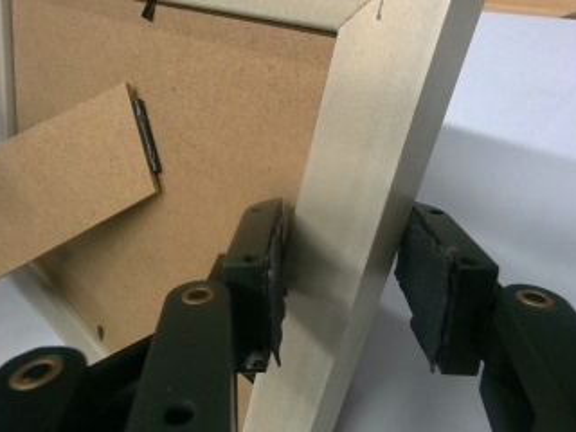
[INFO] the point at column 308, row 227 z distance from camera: 0.093 meters
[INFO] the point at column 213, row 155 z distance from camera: 0.140 meters
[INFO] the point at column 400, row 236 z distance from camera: 0.092 meters
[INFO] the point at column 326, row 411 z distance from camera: 0.105 meters
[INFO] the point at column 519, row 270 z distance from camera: 0.170 meters
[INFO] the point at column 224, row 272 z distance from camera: 0.073 meters
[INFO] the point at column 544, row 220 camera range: 0.177 meters
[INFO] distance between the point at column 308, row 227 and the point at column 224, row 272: 0.027 meters
